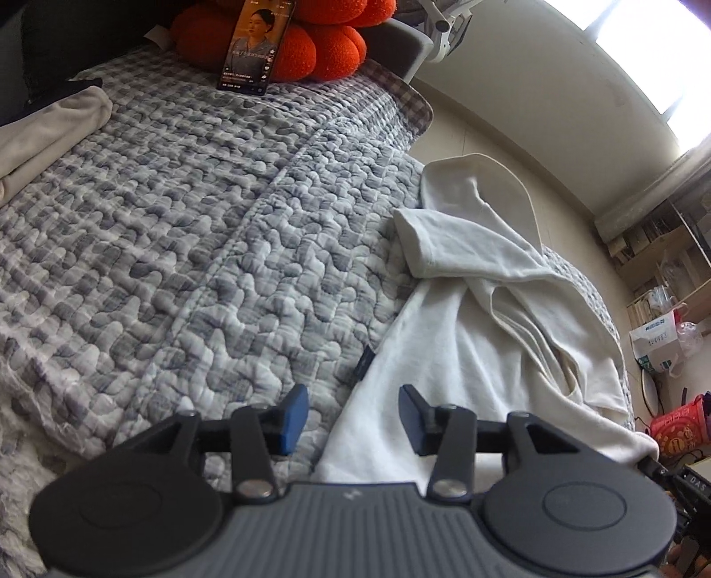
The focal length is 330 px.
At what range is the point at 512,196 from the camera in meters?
0.385

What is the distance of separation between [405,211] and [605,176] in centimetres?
241.9

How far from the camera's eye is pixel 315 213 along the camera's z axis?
0.283 metres

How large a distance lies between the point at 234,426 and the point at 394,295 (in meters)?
0.208

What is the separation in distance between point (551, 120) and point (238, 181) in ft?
7.449

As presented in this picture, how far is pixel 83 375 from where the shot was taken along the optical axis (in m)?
0.154

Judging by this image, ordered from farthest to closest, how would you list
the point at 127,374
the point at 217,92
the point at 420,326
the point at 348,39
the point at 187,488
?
the point at 348,39, the point at 217,92, the point at 420,326, the point at 127,374, the point at 187,488

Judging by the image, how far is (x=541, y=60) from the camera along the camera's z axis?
1351 millimetres

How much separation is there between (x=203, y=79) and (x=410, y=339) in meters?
0.466

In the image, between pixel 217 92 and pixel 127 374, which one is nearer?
pixel 127 374

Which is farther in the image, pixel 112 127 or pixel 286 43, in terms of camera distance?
pixel 286 43

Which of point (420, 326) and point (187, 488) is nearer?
point (187, 488)

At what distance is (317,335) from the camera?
0.226 m

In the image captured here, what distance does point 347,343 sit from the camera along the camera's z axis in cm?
23.1

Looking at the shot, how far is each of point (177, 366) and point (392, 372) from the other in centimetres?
14.4

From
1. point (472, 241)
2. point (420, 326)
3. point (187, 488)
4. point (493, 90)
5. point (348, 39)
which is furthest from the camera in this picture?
point (493, 90)

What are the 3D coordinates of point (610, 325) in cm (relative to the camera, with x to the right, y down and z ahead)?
(45.7, 2.0, 45.8)

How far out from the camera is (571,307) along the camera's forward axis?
1.089ft

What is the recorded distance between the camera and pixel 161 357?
17.9 cm

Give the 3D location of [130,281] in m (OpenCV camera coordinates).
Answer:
(-0.163, -0.024, 0.204)

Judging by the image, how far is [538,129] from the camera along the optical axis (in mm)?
1715

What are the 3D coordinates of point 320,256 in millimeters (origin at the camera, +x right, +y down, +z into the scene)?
(-26, -46, 262)

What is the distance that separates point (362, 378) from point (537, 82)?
228.3cm
